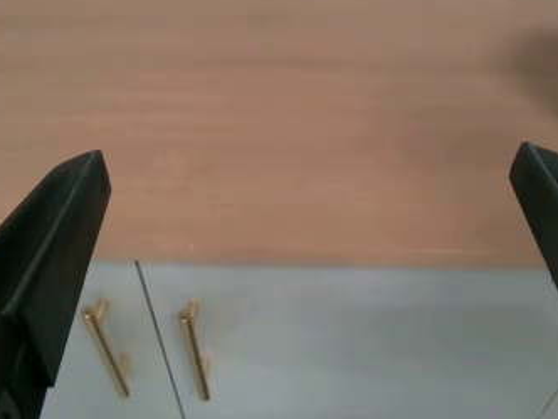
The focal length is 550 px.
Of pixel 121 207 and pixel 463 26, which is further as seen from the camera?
pixel 463 26

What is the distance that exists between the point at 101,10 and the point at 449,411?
0.640 meters

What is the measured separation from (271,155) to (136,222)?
0.128 metres

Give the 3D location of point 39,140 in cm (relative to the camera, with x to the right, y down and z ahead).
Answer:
(-21.6, -6.2, 48.7)

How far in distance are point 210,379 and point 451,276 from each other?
0.292 metres

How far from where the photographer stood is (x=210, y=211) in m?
0.423

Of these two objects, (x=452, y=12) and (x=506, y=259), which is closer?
(x=506, y=259)

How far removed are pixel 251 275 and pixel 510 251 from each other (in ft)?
0.624

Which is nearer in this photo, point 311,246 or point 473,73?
point 311,246

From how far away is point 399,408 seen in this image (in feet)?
2.090

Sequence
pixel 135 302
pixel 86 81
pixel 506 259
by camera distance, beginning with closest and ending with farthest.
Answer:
pixel 506 259, pixel 135 302, pixel 86 81

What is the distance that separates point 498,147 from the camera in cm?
47.5

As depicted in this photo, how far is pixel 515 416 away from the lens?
0.649 m

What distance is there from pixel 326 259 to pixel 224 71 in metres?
0.264

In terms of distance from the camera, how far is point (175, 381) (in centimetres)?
59.5

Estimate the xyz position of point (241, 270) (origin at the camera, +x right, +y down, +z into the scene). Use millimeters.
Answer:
(-29, 46, 419)

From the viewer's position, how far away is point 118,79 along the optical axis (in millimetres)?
557

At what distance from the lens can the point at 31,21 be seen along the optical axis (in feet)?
2.149

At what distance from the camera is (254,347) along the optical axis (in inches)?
20.77

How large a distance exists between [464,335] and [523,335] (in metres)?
0.053

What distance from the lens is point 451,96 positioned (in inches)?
20.85

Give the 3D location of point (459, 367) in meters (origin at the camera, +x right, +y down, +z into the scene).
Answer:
(0.179, 0.157, 0.551)

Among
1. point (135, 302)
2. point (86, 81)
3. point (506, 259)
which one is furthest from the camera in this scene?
point (86, 81)
